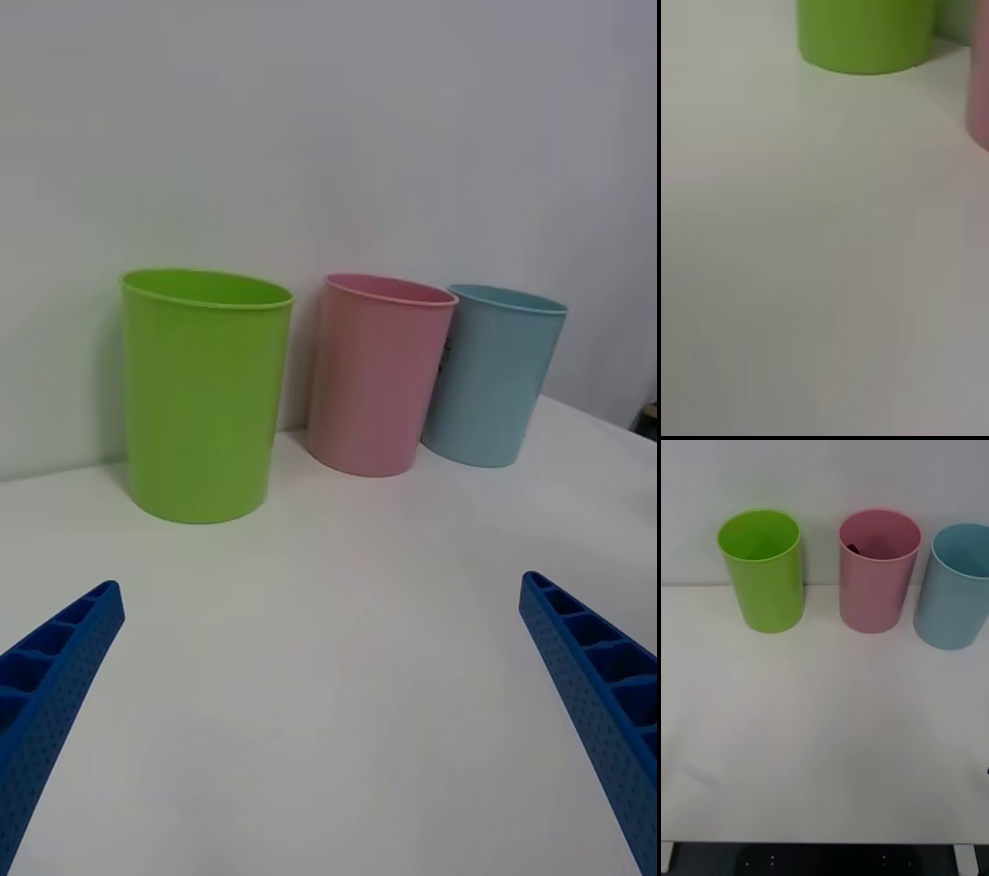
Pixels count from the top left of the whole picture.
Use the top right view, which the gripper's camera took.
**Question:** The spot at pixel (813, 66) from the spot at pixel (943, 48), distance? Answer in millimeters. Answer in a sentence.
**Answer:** As the crow flies, the spot at pixel (813, 66) to the spot at pixel (943, 48) is 153 millimeters.

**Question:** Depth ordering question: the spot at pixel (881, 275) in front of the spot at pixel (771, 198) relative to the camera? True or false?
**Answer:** True

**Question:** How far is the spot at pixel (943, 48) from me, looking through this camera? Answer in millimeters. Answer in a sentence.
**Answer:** Judging by eye, the spot at pixel (943, 48) is 685 millimeters from the camera.

